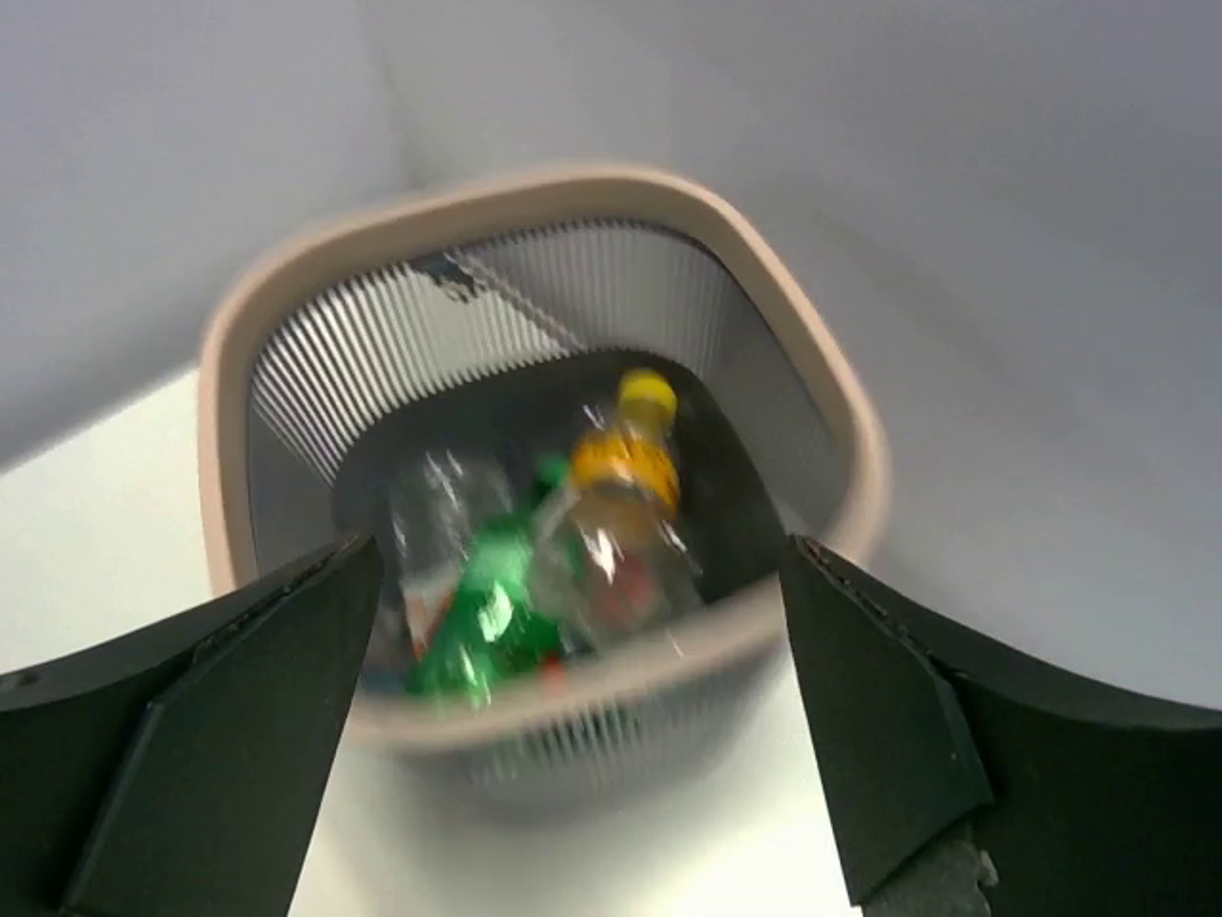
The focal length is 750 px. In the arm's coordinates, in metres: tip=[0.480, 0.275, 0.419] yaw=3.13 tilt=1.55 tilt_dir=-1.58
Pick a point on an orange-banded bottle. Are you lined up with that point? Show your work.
Orange-banded bottle: at (613, 564)
Spot straight below the gripper: (616, 884)
Gap right in the picture ≈ 0.001 m
Gap up in the picture ≈ 0.135 m
Picture right, in the arm's axes = (cos(yaw), sin(yaw)) = (cos(3.13), sin(3.13)) = (-1.000, 0.012)
Picture up, in the arm's axes = (-sin(yaw), cos(yaw)) = (-0.012, -1.000)
Move = gap right × picture right + gap up × picture up = 0.001 × (-1.000, 0.012) + 0.135 × (-0.012, -1.000) = (-0.003, -0.135) m
Goal = tip + move = (0.480, 0.275) + (-0.003, -0.135) = (0.477, 0.140) m
Length of the move = √((-0.003)² + (-0.135)²) = 0.135 m
Lined up (within 0.02 m)? 0.135 ≥ 0.02, so no
